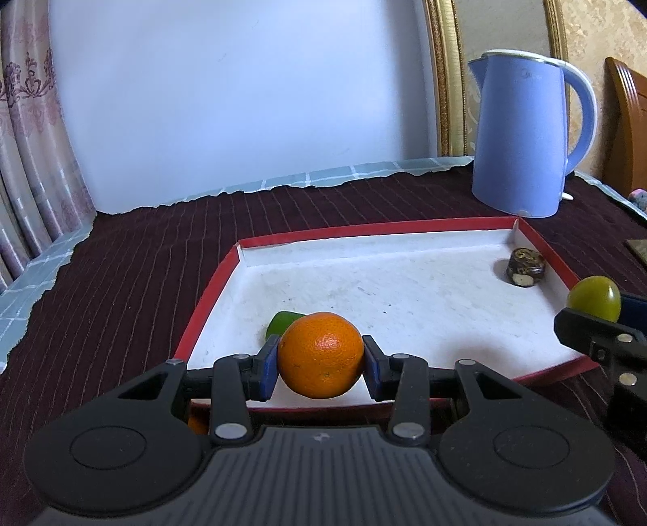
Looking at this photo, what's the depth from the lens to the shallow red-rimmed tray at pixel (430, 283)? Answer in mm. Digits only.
270
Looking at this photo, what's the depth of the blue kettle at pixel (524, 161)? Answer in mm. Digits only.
324
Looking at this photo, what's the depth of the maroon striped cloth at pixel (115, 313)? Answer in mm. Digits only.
301
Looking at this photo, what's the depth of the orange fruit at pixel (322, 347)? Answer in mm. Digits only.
122
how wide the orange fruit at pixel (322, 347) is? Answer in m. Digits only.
0.037
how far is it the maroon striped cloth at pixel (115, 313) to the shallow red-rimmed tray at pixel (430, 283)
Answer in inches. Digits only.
13.8
